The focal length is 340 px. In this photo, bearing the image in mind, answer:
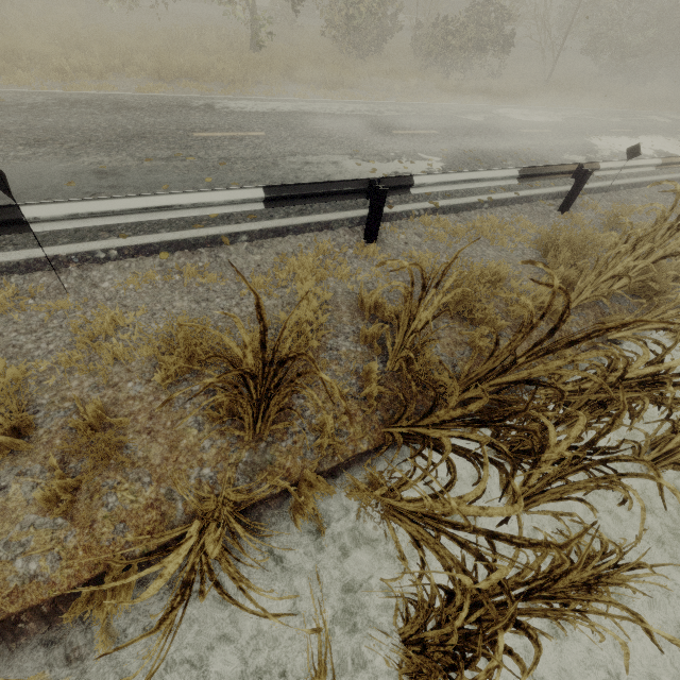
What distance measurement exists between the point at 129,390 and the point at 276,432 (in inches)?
57.1

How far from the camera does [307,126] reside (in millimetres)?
8492

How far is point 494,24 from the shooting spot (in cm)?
1731

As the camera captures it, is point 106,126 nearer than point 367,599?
No

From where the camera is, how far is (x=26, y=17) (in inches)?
495

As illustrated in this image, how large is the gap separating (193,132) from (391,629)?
28.9 ft

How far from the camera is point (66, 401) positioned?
3.04m

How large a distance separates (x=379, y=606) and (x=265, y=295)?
3.41 m

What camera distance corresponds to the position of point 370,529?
10.1 ft

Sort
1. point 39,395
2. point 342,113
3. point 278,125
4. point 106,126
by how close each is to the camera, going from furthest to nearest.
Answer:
point 342,113 > point 278,125 > point 106,126 > point 39,395

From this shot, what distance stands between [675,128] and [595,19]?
16.5 meters

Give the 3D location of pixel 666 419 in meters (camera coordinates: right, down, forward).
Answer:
(3.13, 0.76, 3.26)

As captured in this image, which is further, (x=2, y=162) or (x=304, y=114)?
(x=304, y=114)

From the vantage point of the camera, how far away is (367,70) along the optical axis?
1548cm

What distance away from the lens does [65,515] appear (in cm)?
246

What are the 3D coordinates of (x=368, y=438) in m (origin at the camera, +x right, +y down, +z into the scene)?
(0.28, 0.97, 3.35)

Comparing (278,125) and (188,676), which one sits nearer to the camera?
(188,676)

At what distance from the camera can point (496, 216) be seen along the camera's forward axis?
22.7 feet

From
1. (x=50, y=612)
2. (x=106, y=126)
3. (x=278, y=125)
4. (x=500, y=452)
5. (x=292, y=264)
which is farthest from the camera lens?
(x=278, y=125)

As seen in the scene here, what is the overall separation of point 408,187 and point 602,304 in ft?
11.7

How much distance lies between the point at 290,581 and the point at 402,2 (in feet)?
78.2

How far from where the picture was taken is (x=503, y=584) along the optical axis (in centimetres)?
170
